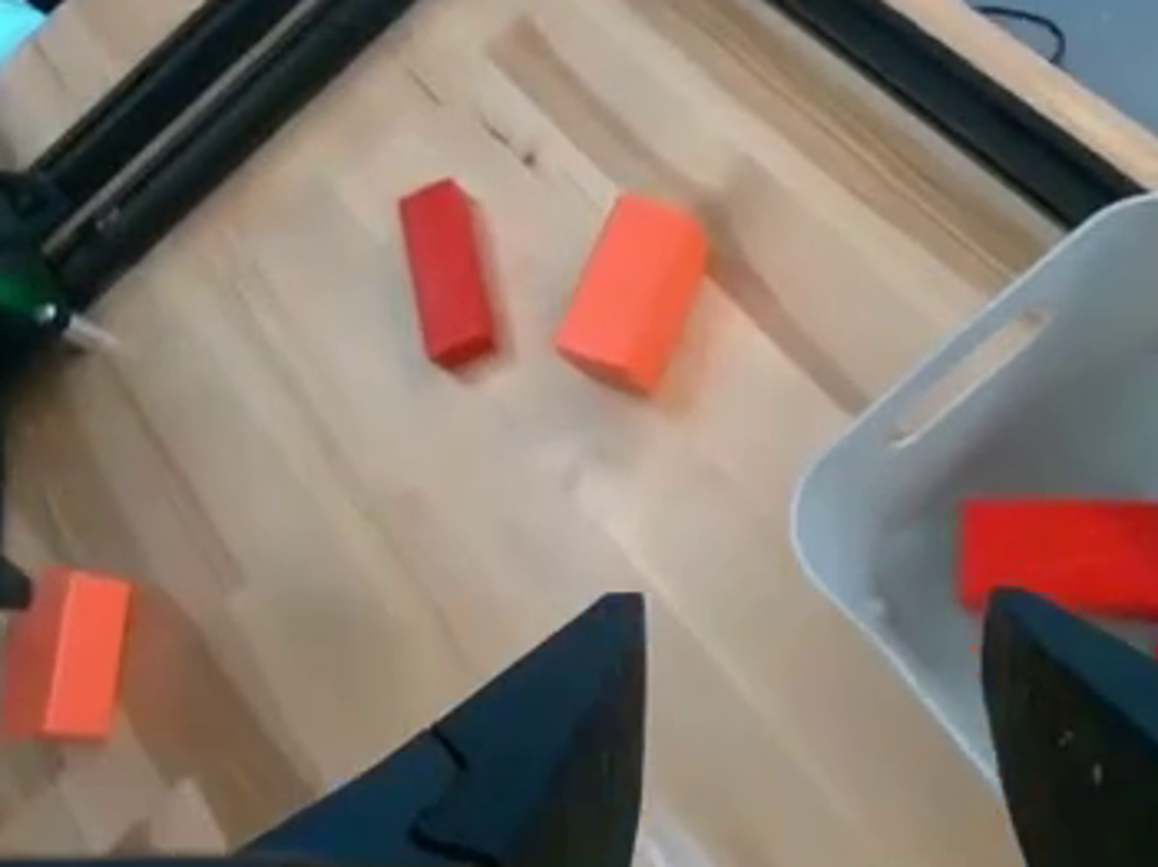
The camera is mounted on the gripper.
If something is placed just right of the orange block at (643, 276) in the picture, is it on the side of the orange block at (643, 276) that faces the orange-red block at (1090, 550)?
yes
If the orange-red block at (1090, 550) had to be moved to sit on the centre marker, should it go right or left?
left
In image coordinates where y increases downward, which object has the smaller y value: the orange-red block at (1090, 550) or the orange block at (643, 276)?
the orange block
